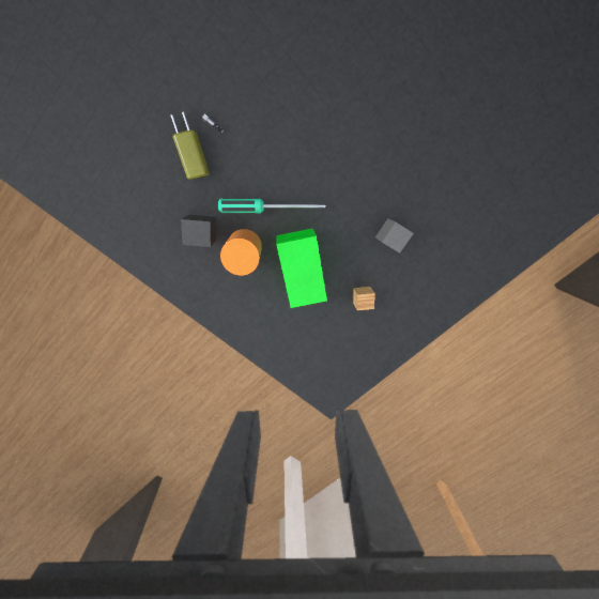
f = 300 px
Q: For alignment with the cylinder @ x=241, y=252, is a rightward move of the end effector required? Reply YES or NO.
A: NO.
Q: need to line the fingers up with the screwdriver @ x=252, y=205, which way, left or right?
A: Left.
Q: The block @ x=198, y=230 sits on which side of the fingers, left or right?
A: Left.
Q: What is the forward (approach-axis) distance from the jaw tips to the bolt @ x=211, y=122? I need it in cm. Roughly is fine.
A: 30 cm.
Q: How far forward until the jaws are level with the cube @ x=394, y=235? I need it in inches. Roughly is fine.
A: 11 in.
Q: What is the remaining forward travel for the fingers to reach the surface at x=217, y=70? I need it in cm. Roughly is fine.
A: 31 cm.
